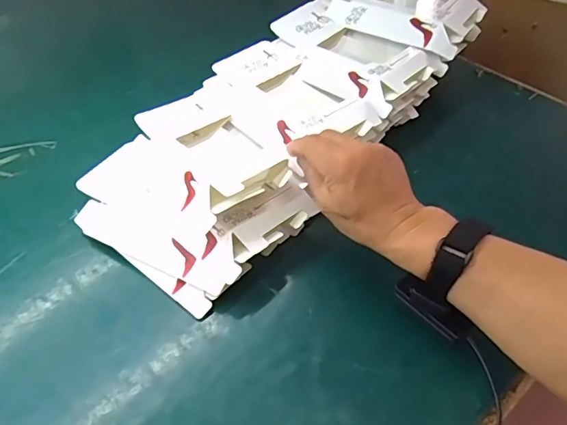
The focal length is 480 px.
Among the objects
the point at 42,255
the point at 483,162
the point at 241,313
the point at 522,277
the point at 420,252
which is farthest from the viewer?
the point at 483,162

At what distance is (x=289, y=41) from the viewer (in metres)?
0.65

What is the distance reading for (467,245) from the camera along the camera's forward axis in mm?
372

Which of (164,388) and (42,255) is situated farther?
(42,255)

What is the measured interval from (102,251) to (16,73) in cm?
40.4

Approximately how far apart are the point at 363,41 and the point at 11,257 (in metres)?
0.51

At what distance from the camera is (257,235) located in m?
0.46

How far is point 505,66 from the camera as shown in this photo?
32.64 inches

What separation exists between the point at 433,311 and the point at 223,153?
10.94 inches

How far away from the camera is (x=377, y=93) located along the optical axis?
568 mm

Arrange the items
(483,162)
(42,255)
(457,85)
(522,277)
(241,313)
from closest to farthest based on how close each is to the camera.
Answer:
(522,277)
(241,313)
(42,255)
(483,162)
(457,85)

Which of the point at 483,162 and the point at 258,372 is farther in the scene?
the point at 483,162

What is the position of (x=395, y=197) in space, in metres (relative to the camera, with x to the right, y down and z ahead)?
(0.096, -0.013, 0.415)

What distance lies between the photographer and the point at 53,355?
43.1 centimetres

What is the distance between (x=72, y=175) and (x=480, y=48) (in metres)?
0.68

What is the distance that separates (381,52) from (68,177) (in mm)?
436

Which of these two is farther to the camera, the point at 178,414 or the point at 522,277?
the point at 178,414

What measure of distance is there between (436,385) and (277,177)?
9.09 inches

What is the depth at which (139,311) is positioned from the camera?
1.507 ft

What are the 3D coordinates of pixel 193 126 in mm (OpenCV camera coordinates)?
(-103, -99, 556)

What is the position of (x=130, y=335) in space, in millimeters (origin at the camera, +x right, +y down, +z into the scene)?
(-140, 113, 443)

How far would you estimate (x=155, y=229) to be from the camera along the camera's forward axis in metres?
0.49

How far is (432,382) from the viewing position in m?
0.40
